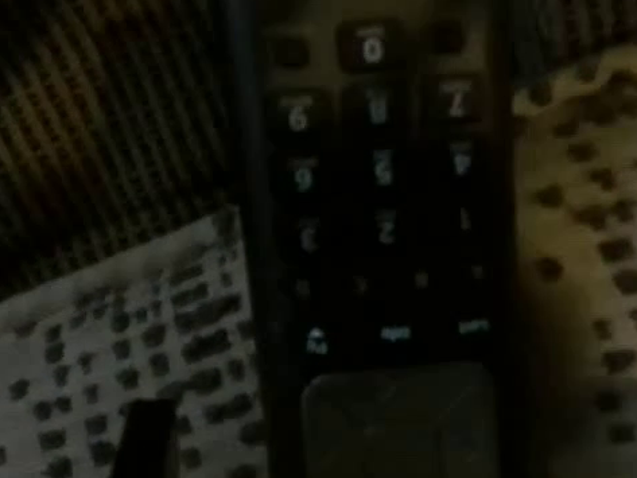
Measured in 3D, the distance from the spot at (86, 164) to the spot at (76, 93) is 1.8 centimetres.
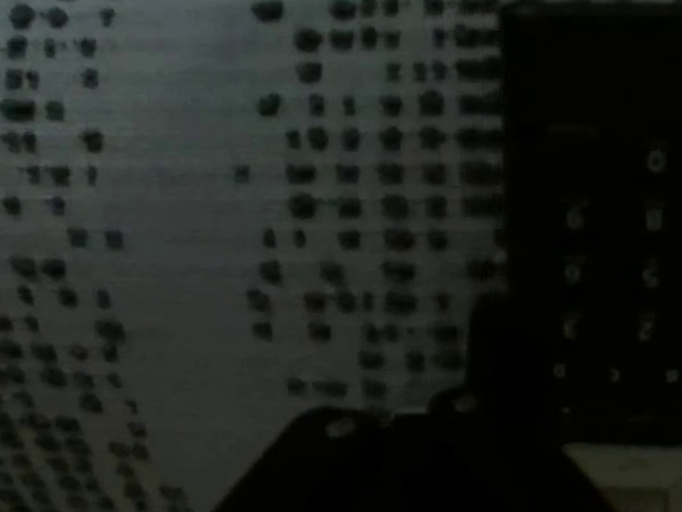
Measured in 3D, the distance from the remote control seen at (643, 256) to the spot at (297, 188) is 7.1 centimetres.
